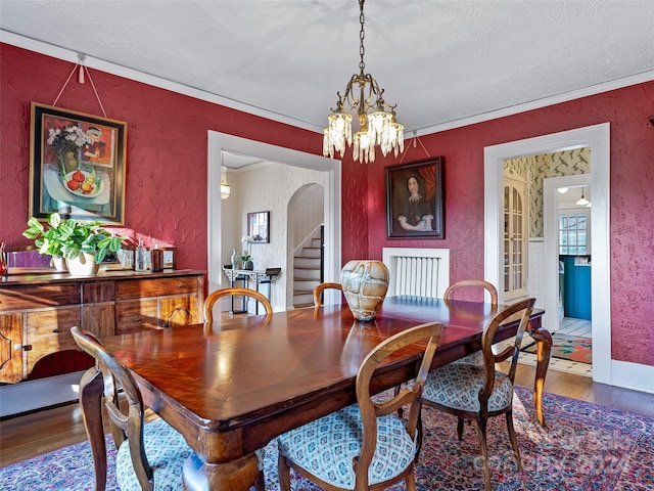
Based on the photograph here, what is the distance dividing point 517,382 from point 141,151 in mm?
3638

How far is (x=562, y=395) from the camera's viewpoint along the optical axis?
9.54 ft

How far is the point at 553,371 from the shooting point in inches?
137

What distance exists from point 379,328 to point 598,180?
8.84ft

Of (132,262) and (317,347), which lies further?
(132,262)

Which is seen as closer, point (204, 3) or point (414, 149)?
point (204, 3)

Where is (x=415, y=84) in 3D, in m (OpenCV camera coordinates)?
(0.76, -1.38, 3.22)

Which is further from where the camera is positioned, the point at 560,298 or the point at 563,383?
the point at 560,298

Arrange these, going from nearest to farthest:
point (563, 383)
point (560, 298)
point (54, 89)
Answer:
point (54, 89)
point (563, 383)
point (560, 298)

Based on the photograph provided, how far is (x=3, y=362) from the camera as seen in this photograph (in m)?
2.06

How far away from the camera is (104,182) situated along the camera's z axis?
2.79m

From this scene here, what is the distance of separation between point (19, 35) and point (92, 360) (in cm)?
229

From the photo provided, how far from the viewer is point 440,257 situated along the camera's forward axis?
14.1 feet

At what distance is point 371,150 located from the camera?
2.09 m

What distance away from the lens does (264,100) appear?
3.54 meters

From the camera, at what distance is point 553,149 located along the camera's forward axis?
3.50m

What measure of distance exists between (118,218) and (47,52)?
1.19 m

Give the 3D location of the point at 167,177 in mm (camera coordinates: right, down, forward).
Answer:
(-1328, -564, 3125)

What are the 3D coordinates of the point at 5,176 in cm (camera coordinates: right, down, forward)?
(-206, -44, 241)

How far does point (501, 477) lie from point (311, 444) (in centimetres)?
112

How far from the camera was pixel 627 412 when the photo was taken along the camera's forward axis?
102 inches

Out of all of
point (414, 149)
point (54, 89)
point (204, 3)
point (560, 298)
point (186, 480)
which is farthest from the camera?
point (560, 298)

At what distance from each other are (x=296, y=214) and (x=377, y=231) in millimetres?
2519
